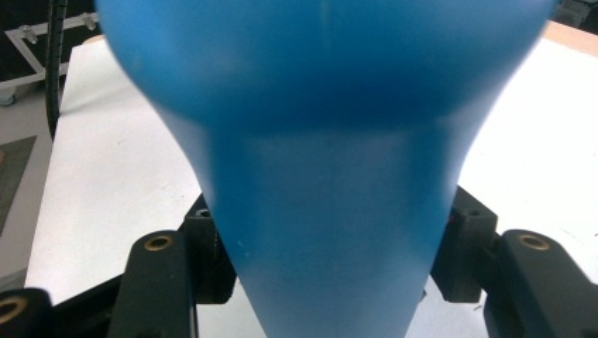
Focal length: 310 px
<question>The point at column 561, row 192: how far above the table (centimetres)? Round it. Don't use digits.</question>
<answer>Zero centimetres.</answer>
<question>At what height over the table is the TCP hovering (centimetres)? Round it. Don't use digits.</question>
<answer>Eight centimetres.</answer>
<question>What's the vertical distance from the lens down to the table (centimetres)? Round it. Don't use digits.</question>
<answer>Seventeen centimetres.</answer>
